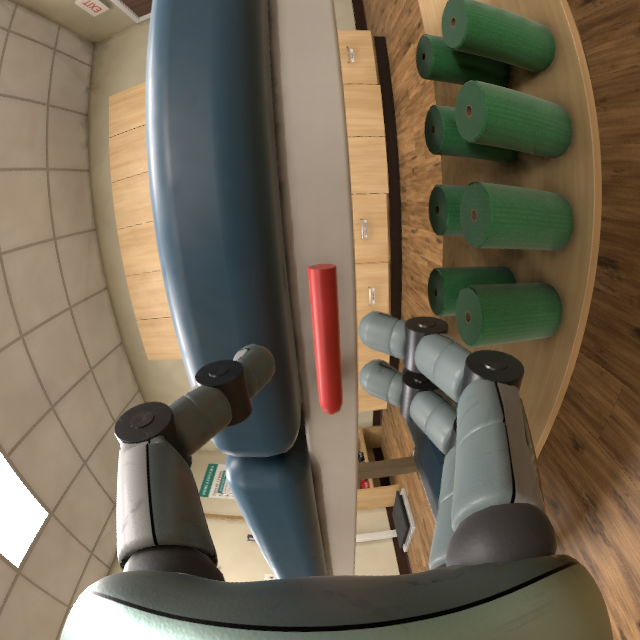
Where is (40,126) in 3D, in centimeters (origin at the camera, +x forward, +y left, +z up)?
(129.2, 226.2, 156.6)

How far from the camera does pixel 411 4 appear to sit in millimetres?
876

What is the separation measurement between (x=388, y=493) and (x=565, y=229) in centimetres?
269.9

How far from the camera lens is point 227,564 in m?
1.912

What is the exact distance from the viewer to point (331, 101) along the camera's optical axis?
16.7 cm

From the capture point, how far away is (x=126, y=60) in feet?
5.462

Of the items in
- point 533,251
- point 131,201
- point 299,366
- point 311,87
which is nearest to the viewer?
point 311,87

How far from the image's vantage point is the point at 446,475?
0.234ft

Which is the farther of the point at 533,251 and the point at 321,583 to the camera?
the point at 533,251

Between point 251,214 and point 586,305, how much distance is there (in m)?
0.396

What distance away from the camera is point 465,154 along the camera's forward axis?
0.369 metres

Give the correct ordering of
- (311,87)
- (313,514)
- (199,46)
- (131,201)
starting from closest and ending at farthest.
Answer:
(199,46)
(311,87)
(313,514)
(131,201)

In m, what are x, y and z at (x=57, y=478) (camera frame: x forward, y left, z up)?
(1.471, 2.053, -1.240)

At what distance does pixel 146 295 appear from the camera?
221.2 centimetres

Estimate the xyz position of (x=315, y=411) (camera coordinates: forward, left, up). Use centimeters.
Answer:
(25.7, 0.4, -8.1)

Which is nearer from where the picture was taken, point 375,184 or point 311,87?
point 311,87

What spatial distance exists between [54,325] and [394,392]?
8.928 feet

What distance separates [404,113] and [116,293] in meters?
2.935

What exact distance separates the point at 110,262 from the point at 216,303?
9.992ft

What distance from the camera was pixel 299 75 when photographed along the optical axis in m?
0.159

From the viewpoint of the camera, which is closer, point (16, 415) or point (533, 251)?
point (533, 251)

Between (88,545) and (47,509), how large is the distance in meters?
0.597

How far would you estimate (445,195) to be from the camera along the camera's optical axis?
37.8cm
